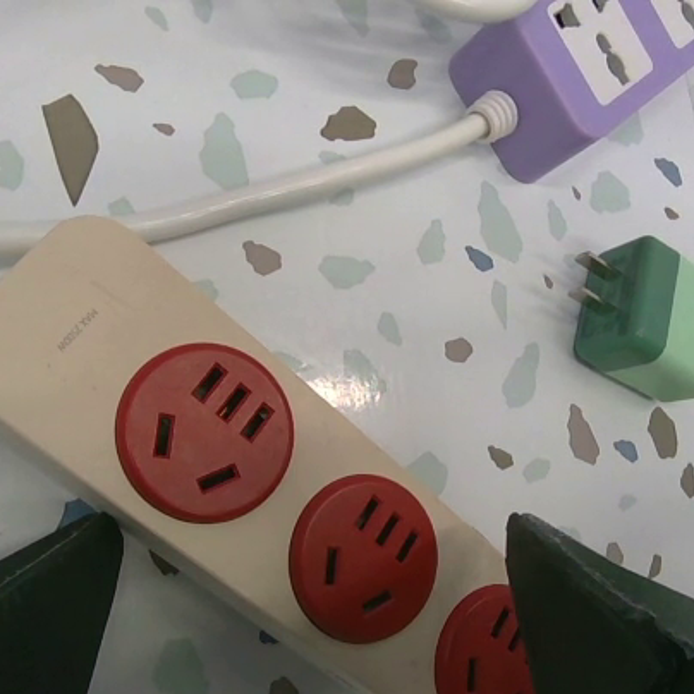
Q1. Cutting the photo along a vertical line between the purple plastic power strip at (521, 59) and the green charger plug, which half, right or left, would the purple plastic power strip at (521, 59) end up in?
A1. left

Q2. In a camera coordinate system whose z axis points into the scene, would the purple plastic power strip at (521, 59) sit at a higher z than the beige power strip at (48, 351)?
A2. yes

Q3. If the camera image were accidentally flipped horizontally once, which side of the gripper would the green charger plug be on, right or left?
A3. left

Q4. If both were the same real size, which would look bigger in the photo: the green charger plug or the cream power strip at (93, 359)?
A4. the cream power strip

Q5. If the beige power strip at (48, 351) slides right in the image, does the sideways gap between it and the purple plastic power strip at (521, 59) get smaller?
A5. yes

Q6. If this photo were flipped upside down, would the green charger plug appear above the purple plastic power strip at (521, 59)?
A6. yes

